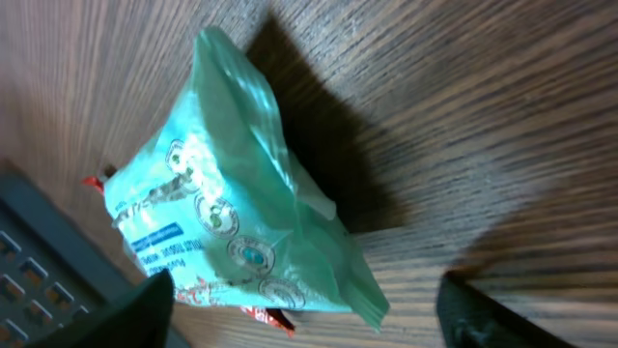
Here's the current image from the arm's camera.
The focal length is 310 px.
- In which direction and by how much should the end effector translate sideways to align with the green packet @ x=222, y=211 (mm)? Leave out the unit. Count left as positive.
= +22
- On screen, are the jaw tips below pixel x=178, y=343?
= no
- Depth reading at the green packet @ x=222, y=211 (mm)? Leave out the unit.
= 84
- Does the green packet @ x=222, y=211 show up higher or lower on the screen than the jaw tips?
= higher
